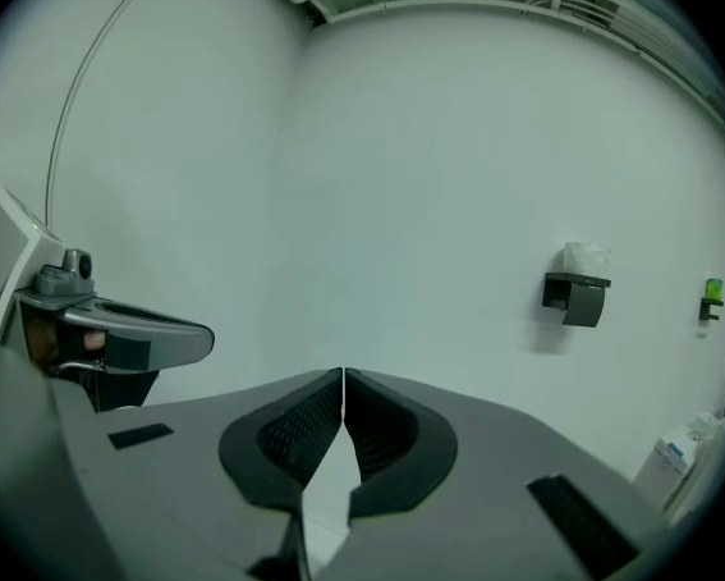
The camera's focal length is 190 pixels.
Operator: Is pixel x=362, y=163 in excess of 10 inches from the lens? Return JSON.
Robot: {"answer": true}
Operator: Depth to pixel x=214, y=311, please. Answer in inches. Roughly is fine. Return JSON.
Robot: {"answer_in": 22}
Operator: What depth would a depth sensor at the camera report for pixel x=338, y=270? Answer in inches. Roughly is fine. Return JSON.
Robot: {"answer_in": 26}
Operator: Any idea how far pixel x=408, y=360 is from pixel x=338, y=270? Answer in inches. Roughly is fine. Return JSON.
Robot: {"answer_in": 15}
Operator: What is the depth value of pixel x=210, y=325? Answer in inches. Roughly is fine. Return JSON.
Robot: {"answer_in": 22}
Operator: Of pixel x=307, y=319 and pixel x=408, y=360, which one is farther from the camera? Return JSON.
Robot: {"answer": "pixel x=307, y=319"}
